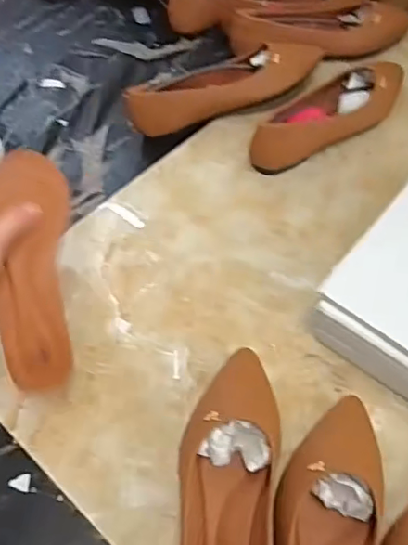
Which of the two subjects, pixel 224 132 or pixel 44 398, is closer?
pixel 44 398

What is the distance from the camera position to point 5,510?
0.473 meters

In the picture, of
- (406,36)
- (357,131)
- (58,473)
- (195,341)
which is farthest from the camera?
(406,36)

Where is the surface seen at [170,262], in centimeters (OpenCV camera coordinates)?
(-3.7, -1.1, 59.7)

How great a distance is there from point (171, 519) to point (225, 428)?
8.8cm

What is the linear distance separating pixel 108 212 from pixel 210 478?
318 mm

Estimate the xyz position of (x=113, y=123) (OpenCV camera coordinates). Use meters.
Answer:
(-0.122, -0.200, 0.751)

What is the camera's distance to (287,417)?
510mm

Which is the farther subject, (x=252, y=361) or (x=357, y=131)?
(x=357, y=131)

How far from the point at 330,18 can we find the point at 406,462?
2.027 ft

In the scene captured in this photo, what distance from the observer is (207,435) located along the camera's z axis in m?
0.463

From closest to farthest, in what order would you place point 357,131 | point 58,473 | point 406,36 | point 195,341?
point 58,473 < point 195,341 < point 357,131 < point 406,36

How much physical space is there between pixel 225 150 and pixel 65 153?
207 mm

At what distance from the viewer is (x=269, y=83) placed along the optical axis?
28.28 inches

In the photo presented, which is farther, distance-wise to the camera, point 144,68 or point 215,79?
point 144,68

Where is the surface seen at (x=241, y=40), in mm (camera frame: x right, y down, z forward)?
(50, -306, 733)

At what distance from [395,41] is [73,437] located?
0.682 metres

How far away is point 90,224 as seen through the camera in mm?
626

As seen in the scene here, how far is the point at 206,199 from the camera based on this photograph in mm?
636

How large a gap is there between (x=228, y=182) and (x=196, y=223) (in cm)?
7.0

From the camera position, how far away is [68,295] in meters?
0.576

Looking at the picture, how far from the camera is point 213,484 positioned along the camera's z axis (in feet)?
1.528

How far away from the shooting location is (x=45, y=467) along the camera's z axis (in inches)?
19.09
